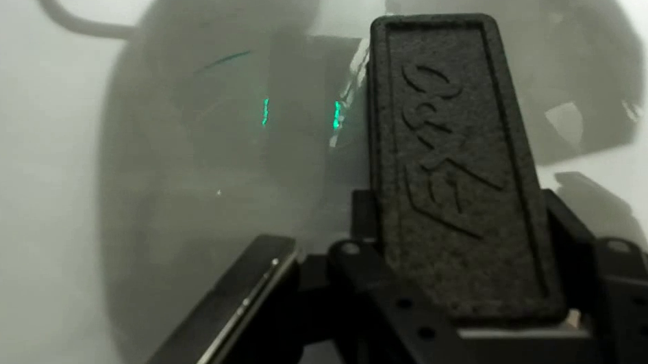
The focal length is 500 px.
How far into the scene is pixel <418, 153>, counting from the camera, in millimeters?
Depth: 151mm.
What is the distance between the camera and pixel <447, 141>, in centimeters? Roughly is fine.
Maybe 15cm.
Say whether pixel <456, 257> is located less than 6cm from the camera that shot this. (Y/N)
N
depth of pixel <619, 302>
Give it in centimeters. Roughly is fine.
Estimated at 9cm.
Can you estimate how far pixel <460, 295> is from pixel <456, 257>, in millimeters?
It's about 11mm.
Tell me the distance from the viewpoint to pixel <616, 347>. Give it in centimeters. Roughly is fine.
8cm.
